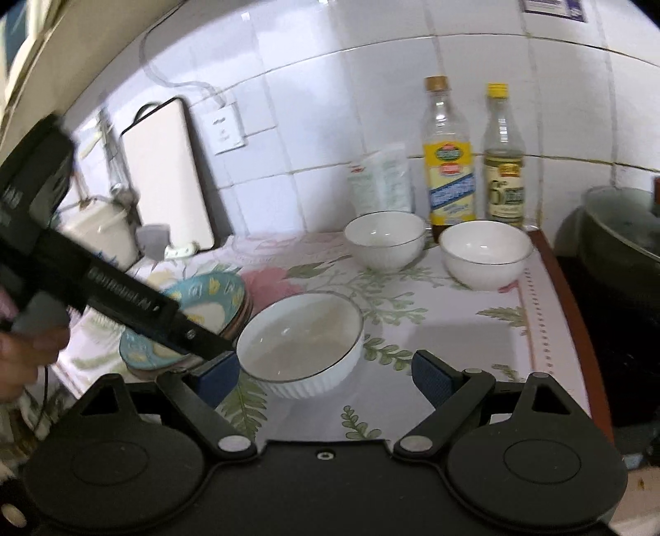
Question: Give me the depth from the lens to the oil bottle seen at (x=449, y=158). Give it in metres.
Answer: 0.383m

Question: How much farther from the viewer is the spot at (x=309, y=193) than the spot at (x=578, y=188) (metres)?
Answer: 0.206m

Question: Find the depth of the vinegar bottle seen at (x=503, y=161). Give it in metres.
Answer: 0.352m

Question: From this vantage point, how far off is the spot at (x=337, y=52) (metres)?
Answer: 0.390m

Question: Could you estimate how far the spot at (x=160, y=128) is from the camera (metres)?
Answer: 0.554m

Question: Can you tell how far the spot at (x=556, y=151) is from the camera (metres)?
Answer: 0.350m

